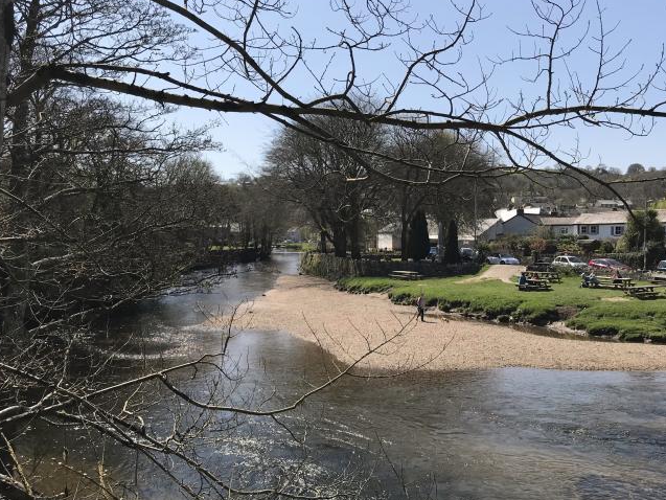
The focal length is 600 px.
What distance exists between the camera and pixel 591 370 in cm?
1846

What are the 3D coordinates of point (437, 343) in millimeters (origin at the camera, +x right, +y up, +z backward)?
(3932, -3516, -22565)

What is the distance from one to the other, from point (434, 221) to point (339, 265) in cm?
1669

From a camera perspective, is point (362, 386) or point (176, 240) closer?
point (176, 240)

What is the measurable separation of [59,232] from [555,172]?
3509 millimetres

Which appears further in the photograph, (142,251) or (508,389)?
(508,389)

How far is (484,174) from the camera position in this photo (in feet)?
9.53

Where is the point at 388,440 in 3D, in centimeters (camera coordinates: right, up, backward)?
(108, -372, -1174)

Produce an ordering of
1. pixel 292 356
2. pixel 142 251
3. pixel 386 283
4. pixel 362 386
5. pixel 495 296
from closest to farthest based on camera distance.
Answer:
pixel 142 251 → pixel 362 386 → pixel 292 356 → pixel 495 296 → pixel 386 283

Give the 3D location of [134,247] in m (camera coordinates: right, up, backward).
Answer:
(-2.56, 0.03, -7.74)

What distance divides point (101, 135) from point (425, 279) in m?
35.7

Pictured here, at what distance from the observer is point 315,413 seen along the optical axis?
1333 cm

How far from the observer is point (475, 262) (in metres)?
50.8

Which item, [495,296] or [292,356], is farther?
[495,296]

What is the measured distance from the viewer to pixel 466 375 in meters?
18.0

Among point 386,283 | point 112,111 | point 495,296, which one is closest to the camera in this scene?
point 112,111

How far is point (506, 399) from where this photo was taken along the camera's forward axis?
15174mm

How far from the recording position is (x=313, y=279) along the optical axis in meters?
52.3

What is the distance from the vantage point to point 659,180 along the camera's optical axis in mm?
2375

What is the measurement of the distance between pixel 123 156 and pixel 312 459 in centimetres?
620

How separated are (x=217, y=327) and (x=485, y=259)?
114 ft

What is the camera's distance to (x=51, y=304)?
6.49 m

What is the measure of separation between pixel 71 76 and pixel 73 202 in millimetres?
11386
